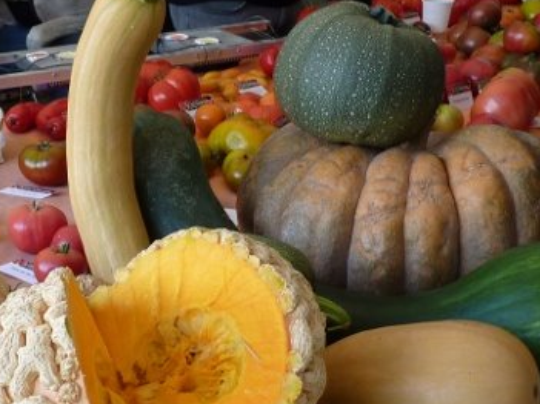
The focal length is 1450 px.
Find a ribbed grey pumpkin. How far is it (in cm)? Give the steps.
Pixel: (359, 77)
Edge pixels: (279, 59), (443, 96)
Span in pixels = √((443 - 279)² + (96 - 59)²) = 168 px
Actual span ≈ 17.6 cm
Distance = focal length × actual span / span in pixels = 1450 × 17.6 / 168 = 151.9 cm
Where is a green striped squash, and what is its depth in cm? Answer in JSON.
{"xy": [533, 312], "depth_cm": 133.9}
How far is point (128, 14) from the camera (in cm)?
143.7
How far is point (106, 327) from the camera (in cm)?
118.4
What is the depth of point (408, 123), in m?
1.516
